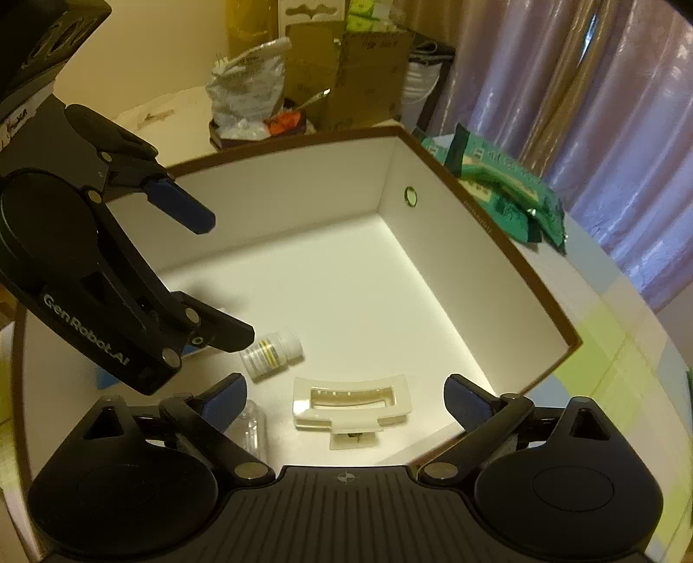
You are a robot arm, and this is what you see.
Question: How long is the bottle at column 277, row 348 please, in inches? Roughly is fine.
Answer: 2 in

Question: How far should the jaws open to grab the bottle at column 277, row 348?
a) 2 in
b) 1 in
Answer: b) 1 in

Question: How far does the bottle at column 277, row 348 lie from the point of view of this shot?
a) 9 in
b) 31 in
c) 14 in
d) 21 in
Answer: a) 9 in

